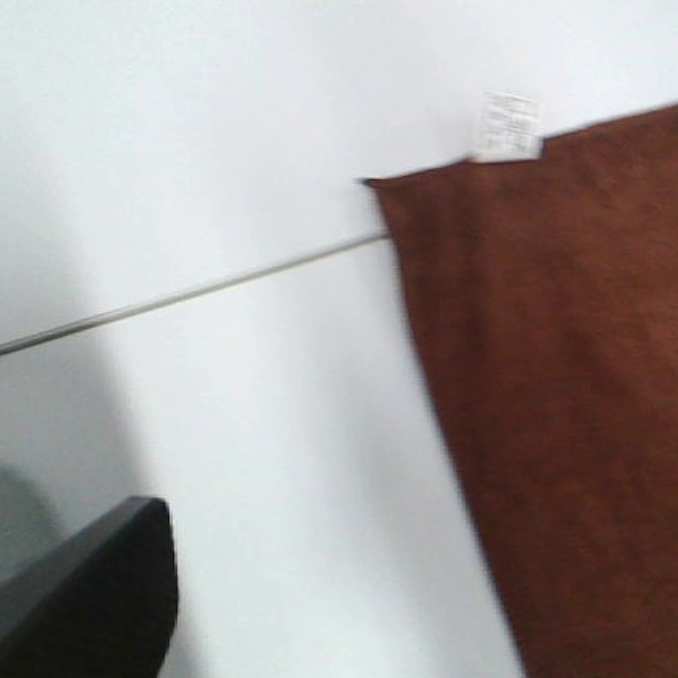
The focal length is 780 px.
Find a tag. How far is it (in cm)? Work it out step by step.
Position in the image: (509, 127)
Endpoints: (477, 127), (537, 127)
Size in the image = 537 − 477 = 60 px
Real size ≈ 2.8 cm
Depth = focal length × real size / size in the image = 780 × 2.8 / 60 = 36.4 cm
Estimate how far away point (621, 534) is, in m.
0.32
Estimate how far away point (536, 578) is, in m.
0.32
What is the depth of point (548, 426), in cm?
33.1
